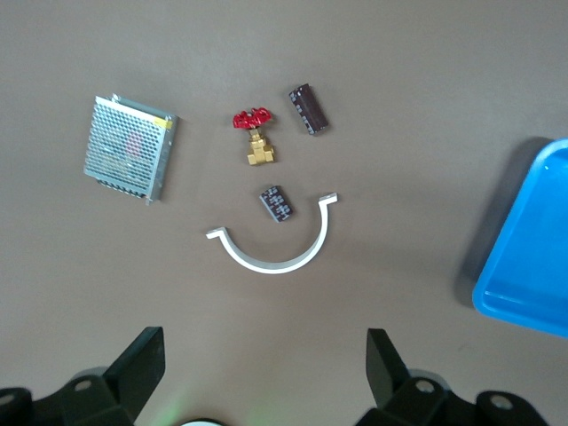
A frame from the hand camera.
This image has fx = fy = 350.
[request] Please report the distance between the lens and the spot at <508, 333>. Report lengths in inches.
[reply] 21.2 inches from the camera.
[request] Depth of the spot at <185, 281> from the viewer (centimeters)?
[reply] Close to 56.1 centimeters.
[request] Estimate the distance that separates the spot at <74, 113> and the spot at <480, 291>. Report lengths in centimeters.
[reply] It comes to 64.5 centimeters.
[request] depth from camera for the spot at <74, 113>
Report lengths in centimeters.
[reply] I'd estimate 50.2 centimeters.
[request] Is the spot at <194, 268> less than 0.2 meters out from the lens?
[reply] no
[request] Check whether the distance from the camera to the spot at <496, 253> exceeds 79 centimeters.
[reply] no
